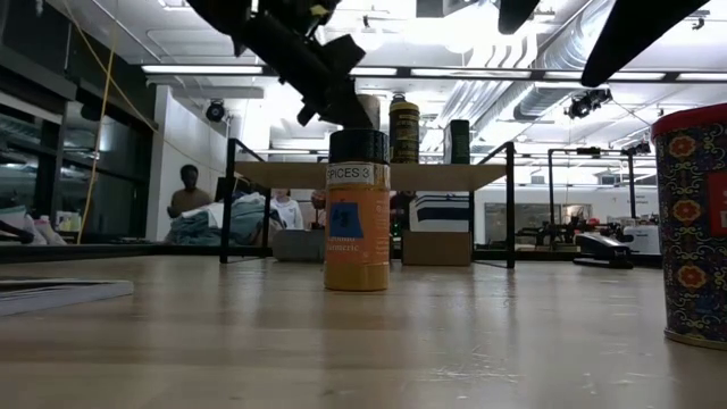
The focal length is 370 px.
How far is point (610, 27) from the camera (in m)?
0.213
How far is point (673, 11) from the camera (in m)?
0.191
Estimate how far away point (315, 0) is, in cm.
50.7
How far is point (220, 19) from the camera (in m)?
0.486
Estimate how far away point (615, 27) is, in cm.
21.1
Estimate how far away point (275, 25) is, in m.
0.483
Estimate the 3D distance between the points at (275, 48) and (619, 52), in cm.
40.0
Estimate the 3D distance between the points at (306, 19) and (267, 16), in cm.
5.3
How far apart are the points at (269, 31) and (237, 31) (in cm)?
4.1
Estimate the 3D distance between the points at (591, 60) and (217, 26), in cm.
46.9
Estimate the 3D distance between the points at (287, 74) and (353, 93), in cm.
9.3
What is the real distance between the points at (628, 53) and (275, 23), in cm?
41.3
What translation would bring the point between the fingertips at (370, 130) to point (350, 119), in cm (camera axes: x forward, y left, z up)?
-2.6, 2.9, 0.9
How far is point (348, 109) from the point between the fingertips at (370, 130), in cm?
4.8
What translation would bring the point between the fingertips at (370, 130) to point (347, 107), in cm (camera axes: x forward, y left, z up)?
-2.6, 3.4, 2.7
